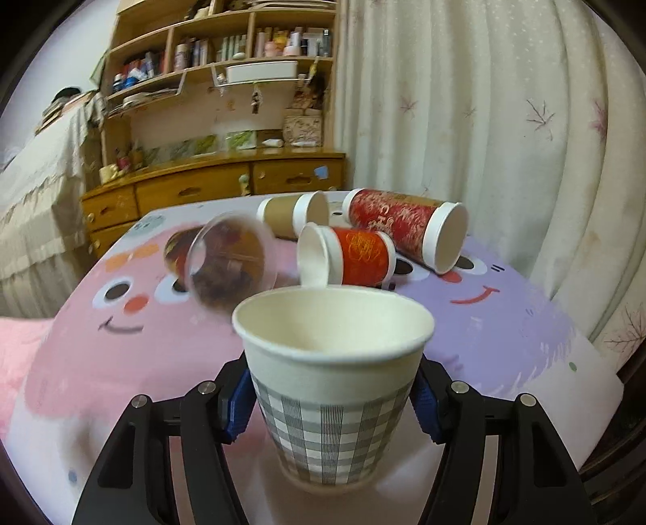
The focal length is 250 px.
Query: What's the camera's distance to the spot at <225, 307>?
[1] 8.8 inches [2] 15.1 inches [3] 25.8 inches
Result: 1
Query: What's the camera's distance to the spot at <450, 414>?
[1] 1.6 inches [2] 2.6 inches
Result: 2
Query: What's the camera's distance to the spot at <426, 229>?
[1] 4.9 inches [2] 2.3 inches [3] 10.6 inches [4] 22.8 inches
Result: 3
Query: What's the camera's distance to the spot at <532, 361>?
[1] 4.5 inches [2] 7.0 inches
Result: 2
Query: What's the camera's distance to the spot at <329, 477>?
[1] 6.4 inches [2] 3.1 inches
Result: 2
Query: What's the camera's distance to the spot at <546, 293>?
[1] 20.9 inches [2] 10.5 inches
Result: 2
